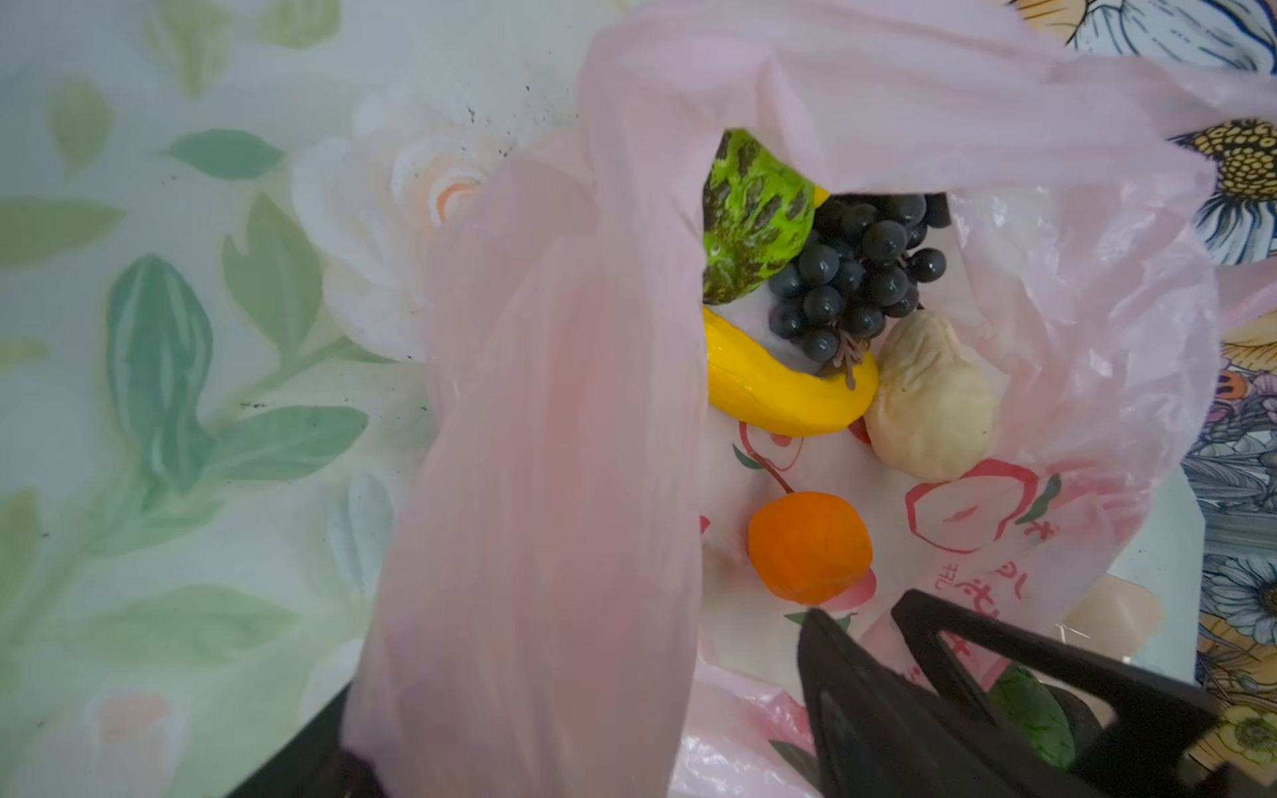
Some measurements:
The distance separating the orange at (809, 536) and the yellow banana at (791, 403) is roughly 59 mm.
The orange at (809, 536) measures 53 mm across.
